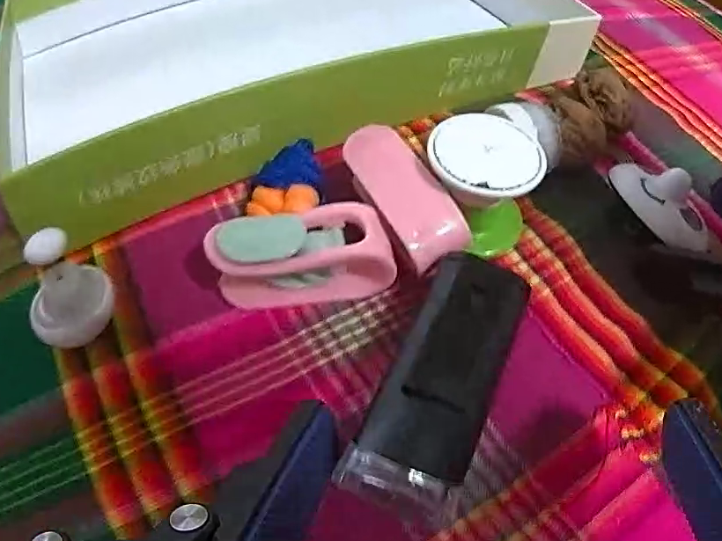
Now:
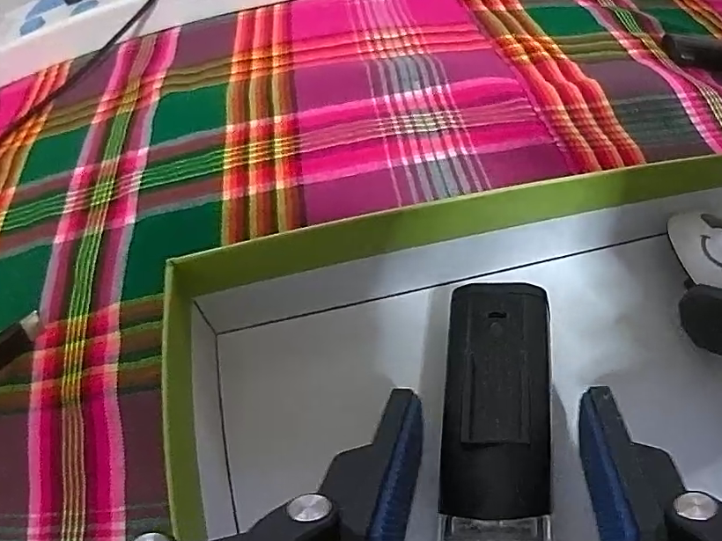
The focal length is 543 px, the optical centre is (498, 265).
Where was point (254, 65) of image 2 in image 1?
out of view
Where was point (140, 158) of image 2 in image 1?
out of view
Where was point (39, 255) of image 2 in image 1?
out of view
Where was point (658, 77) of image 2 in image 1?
out of view
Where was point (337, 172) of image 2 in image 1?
out of view
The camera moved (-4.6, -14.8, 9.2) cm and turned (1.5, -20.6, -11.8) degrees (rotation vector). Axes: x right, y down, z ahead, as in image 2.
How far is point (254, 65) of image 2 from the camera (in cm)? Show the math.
Match in image 1: out of view, so can't triangulate
Depth by eye: about 22.3 cm
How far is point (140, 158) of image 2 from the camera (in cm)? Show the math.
Match in image 1: out of view, so can't triangulate
Depth by eye: about 18.2 cm
